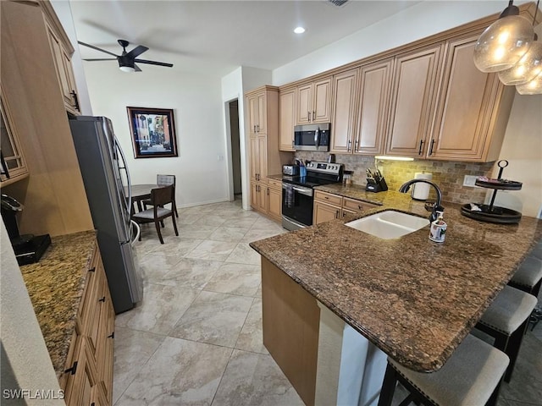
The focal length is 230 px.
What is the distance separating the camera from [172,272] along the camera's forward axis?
2762 millimetres

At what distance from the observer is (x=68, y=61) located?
1.92m

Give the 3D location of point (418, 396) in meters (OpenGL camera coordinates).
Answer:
(0.61, -0.80, -0.95)

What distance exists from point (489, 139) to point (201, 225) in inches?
157

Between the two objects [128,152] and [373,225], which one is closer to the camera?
[373,225]

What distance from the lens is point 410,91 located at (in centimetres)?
227

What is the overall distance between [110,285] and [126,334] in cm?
43

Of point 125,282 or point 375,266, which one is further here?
point 125,282

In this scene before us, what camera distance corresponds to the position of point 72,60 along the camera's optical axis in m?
2.25

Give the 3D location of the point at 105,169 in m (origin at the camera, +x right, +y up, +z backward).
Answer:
(-1.24, 0.25, -1.73)

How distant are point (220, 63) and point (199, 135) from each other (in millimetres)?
1564

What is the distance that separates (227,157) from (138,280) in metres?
3.77

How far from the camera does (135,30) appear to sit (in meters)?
2.88

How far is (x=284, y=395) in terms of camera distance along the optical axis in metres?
1.44

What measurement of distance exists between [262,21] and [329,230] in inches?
102

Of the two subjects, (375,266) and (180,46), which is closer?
(375,266)

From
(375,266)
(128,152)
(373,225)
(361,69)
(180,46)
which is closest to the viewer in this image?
(375,266)

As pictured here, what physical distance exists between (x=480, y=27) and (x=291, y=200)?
2.64 m

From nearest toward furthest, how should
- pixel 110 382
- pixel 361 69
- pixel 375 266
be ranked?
1. pixel 375 266
2. pixel 110 382
3. pixel 361 69

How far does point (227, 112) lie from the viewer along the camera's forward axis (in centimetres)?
524

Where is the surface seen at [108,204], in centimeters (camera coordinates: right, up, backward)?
(-126, -1, -179)

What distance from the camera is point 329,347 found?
1056 mm

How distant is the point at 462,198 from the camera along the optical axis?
2.28 metres
